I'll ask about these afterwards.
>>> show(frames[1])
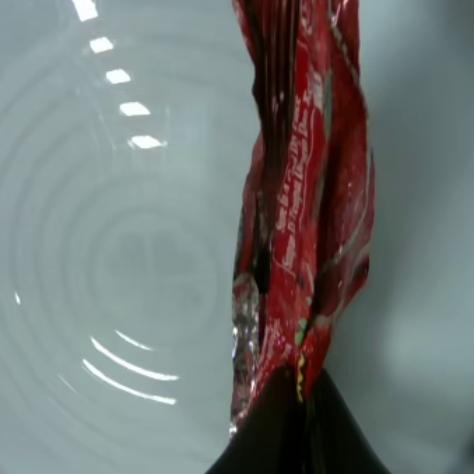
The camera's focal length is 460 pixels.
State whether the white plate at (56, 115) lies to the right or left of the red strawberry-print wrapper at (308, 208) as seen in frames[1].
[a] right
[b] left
b
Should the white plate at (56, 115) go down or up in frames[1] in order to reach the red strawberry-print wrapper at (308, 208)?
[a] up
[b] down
b
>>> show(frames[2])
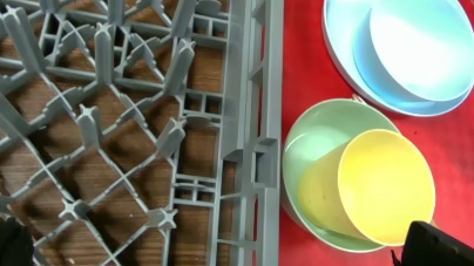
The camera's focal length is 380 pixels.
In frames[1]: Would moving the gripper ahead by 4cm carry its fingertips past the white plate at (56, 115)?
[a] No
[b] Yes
b
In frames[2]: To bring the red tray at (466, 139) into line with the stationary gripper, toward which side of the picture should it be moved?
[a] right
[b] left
b
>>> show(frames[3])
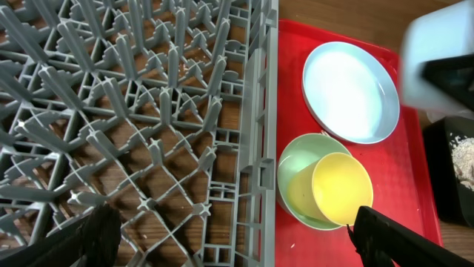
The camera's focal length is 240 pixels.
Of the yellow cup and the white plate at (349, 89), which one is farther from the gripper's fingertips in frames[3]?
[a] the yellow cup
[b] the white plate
b
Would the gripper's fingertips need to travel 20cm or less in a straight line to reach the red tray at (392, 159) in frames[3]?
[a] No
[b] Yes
a
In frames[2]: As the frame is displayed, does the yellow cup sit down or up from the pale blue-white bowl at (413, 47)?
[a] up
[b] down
b
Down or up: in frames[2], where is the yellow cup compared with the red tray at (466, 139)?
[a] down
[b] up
a
